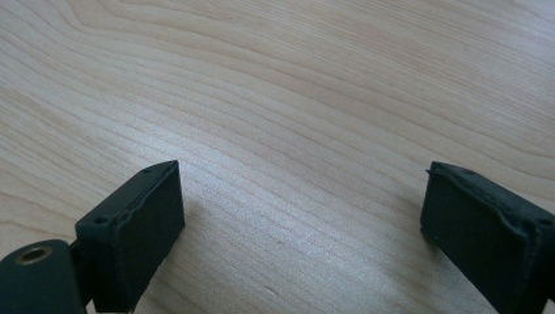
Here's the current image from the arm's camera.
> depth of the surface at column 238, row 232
Around 10.2 cm.
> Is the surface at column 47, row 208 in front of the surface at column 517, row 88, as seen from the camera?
Yes.
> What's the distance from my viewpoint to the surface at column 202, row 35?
Around 14.6 cm.
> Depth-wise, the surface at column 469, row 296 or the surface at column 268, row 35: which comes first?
The surface at column 469, row 296.
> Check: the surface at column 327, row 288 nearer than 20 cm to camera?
Yes.
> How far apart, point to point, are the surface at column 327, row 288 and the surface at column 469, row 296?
Around 4.5 cm.
